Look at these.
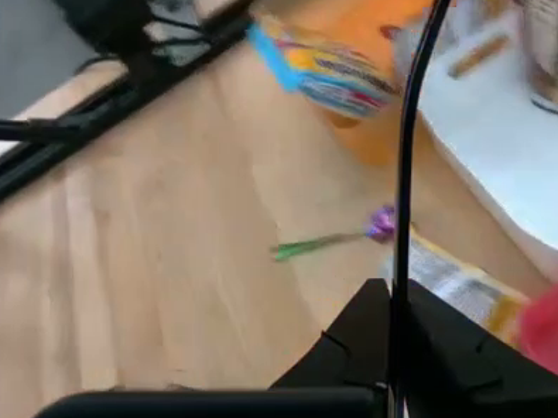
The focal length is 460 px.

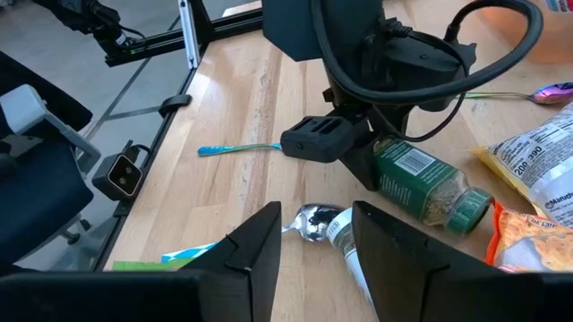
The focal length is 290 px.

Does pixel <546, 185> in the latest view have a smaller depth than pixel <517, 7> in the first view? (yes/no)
yes
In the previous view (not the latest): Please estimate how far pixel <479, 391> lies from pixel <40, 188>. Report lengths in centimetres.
71.4 cm
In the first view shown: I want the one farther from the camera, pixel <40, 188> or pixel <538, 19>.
pixel <40, 188>
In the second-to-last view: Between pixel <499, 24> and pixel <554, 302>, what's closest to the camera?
pixel <554, 302>
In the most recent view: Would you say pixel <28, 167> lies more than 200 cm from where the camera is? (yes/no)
no
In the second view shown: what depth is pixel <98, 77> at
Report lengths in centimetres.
295.7 cm
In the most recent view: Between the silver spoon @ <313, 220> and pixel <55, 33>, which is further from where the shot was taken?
pixel <55, 33>
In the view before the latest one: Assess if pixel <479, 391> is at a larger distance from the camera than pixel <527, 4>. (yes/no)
no
